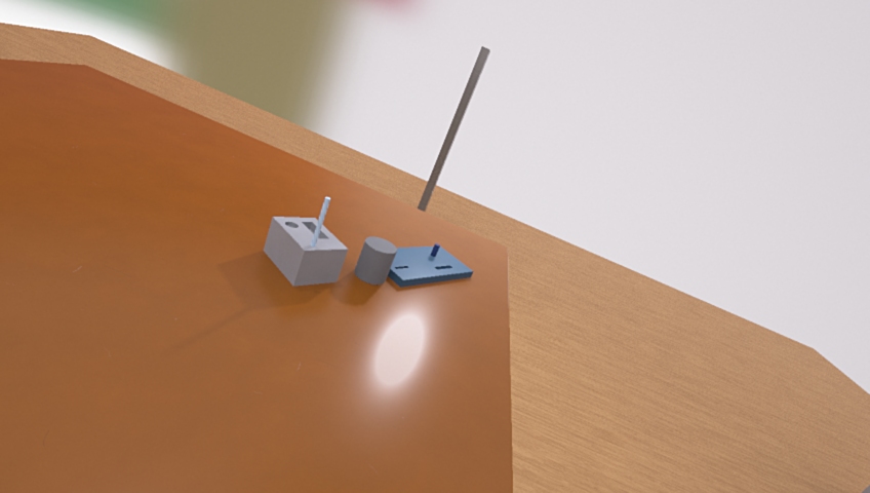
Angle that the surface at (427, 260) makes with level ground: 1 deg
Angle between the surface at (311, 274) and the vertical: 0 deg
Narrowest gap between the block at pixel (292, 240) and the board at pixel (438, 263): 8.5 centimeters
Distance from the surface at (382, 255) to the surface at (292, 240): 11.1 centimeters
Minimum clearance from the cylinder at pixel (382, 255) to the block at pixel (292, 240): 3.5 centimeters
